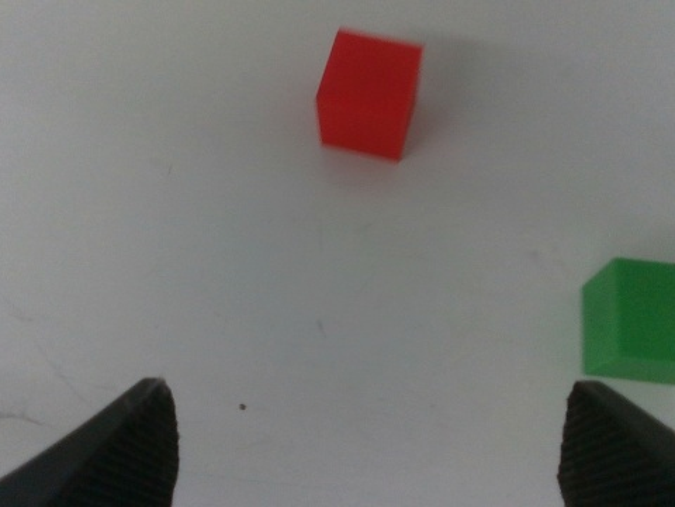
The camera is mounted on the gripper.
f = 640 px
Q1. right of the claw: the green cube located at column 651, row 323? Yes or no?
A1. Yes

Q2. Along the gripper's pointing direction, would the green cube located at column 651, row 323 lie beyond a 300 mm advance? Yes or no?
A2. No

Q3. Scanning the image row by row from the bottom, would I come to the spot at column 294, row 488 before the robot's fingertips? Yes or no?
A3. Yes.

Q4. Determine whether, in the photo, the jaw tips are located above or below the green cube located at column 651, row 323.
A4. In the photo, the jaw tips are below the green cube located at column 651, row 323.

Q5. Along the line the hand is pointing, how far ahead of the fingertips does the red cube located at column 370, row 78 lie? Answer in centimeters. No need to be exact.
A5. The red cube located at column 370, row 78 is 26 cm ahead.

